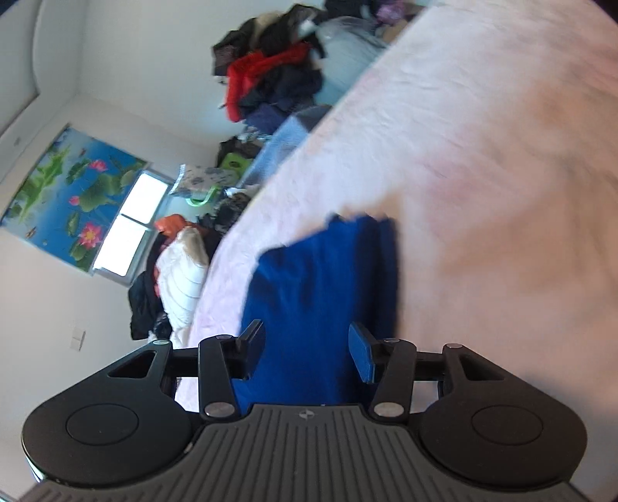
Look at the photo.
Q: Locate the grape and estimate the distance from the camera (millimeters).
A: not in frame
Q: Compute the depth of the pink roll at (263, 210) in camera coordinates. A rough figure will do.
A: not in frame
Q: Where in the image do you see the pink bed cover, and how far from the camera (in millimeters)?
A: (482, 155), 174 millimeters
